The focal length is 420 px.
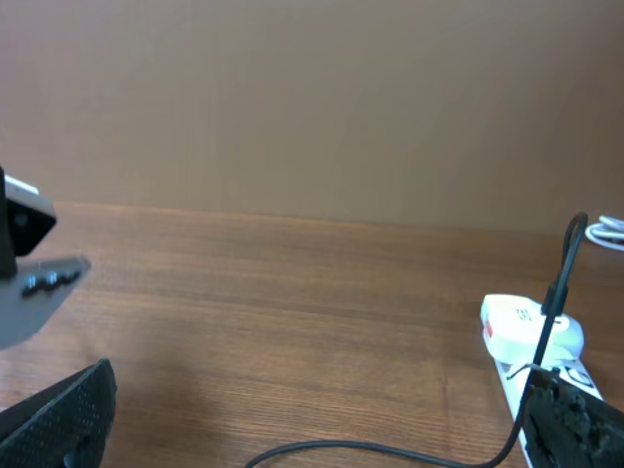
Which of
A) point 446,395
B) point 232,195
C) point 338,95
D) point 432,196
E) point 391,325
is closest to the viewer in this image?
point 446,395

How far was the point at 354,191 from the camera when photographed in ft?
2.025

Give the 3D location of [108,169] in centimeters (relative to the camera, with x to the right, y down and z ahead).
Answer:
(-31.5, -10.0, 65.7)

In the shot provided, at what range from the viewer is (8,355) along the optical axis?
36.7 cm

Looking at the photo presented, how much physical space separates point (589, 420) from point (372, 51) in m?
0.532

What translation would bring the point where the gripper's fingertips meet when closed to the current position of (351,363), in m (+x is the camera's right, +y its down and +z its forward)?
(0.033, 0.077, 0.269)

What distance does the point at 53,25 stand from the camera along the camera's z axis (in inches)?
22.62

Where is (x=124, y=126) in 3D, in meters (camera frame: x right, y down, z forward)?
(-0.276, -0.158, 0.624)

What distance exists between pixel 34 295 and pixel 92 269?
0.289 metres

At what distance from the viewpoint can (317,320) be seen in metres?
0.419

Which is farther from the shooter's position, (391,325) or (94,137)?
(94,137)

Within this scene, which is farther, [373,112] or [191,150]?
[191,150]

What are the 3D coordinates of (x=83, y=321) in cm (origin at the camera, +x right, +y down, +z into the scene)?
(-22.1, 8.5, 41.1)

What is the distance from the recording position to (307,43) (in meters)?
0.539

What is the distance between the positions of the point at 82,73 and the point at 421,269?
1.768 feet

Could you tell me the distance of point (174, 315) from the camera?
42.3cm

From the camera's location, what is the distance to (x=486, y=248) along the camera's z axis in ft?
1.837

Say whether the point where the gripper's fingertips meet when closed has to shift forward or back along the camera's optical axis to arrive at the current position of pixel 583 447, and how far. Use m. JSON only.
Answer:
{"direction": "back", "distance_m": 0.022}

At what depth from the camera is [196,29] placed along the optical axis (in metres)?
0.550

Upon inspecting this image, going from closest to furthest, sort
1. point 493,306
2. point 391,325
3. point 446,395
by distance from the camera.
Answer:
1. point 446,395
2. point 493,306
3. point 391,325

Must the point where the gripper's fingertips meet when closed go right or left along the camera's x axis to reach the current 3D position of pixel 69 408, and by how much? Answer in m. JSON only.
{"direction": "left", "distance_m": 0.046}

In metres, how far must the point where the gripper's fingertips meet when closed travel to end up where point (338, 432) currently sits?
0.233

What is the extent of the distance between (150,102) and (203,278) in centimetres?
28.6

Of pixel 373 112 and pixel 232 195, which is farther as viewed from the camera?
pixel 232 195

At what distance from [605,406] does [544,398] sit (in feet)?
0.047

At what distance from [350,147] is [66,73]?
16.40 inches

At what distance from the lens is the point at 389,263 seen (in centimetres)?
52.0
